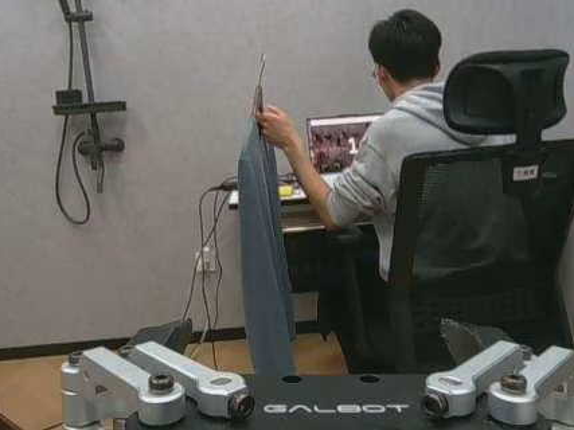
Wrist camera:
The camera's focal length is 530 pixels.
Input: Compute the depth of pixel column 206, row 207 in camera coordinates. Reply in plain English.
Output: In camera coordinates, pixel column 206, row 207 has a depth of 236.1 cm.
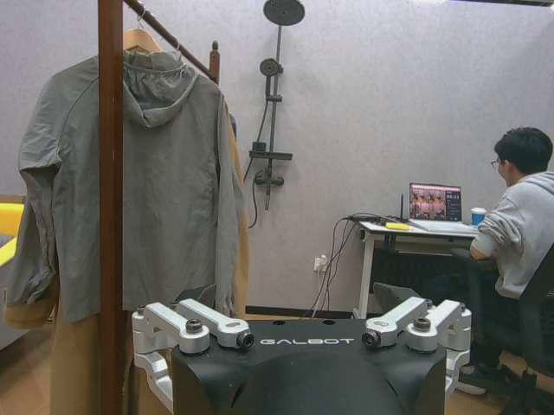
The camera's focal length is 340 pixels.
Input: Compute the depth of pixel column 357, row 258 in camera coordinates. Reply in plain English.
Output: In camera coordinates, pixel column 357, row 258 has a depth of 235.5 cm.
